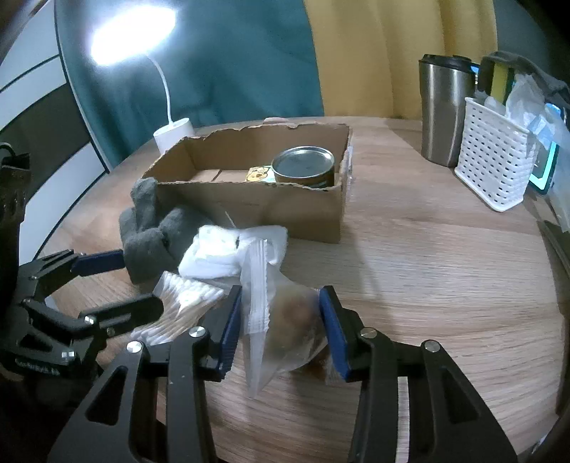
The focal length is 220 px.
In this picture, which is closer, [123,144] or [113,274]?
[113,274]

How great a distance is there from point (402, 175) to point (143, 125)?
0.792 m

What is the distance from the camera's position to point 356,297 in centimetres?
15.7

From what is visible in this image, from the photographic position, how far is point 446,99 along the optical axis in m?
0.182

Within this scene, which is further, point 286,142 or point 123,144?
point 123,144

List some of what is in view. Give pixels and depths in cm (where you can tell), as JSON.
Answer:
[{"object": "white lattice basket", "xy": [493, 160]}, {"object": "cardboard box", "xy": [249, 207], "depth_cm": 19.4}, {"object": "bench", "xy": [445, 285], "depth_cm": 14.2}, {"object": "clear zip bag", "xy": [285, 313]}]

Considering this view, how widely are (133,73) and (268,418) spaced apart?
32.58 inches

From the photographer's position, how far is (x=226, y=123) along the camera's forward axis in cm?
54.6

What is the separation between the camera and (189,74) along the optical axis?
0.432 m

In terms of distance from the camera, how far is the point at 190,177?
33.4 cm

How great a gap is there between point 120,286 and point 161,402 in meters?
0.152

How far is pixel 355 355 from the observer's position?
0.222ft

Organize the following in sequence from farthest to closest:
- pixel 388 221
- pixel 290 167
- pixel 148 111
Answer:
1. pixel 148 111
2. pixel 388 221
3. pixel 290 167

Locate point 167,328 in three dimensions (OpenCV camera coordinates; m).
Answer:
(-0.085, 0.071, 0.138)

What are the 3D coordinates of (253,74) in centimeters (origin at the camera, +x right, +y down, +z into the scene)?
(-6.6, -37.1, 41.2)

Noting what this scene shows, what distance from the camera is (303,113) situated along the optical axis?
47.5 centimetres

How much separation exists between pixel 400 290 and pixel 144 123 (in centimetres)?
83.7

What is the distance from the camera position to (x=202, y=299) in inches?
6.01
